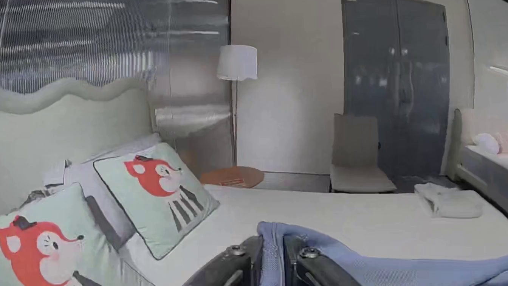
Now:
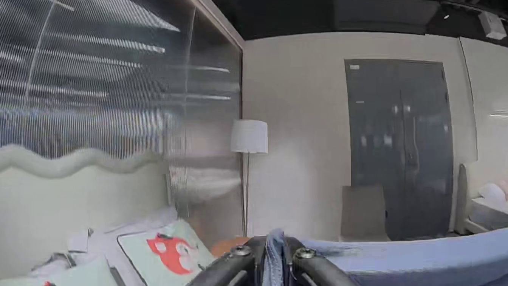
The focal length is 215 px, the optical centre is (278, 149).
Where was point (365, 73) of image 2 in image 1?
[362, 5]
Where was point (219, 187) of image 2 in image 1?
[207, 118]
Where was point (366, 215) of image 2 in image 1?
[358, 145]
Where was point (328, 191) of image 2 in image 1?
[320, 123]
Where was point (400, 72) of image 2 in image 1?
[399, 8]
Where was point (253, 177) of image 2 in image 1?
[243, 106]
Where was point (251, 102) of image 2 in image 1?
[240, 32]
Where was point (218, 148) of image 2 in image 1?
[205, 76]
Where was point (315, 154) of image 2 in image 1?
[307, 84]
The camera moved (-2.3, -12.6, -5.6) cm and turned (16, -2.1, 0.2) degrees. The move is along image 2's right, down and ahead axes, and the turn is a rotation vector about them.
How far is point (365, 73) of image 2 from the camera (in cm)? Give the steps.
Match in image 1: (362, 5)
Lens distortion: too large to triangulate
Estimated depth ≈ 250.3 cm
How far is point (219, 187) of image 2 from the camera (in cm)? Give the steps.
Match in image 1: (207, 118)
Lens distortion: small
Without the rotation = (207, 118) rotated by (-16, 2.1, -0.2) degrees = (216, 179)
Shift in y = 179 - 187 = -8 px, too small to triangulate
Estimated depth ≈ 208.6 cm
